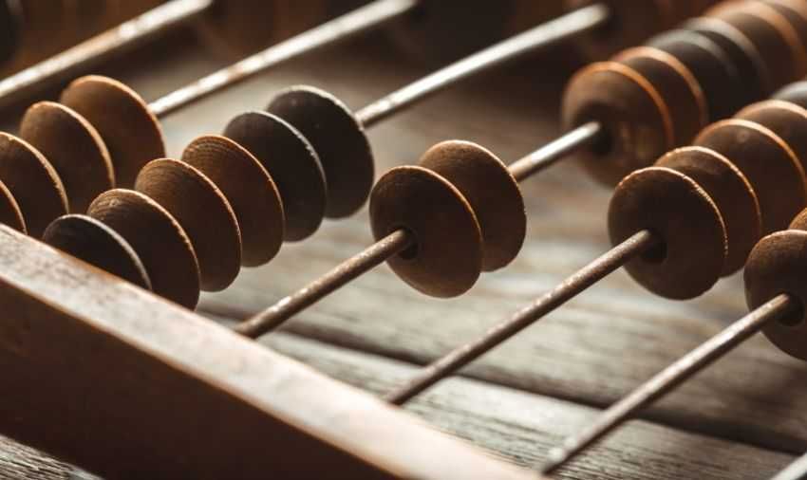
<question>longest dimension the wooden bead at (242, 193)
(Unit: meters)</question>
<answer>0.029 meters</answer>
<question>Say the depth of the round bead at (429, 230). (Unit: meters)</question>
<answer>0.494 meters</answer>
<question>Please tell me how long the abacus bead at (197, 217) is. (Unit: meters)</question>
<answer>0.029 meters</answer>
<question>How long is it, the round bead at (429, 230)? (Unit: meters)</question>
<answer>0.030 meters</answer>
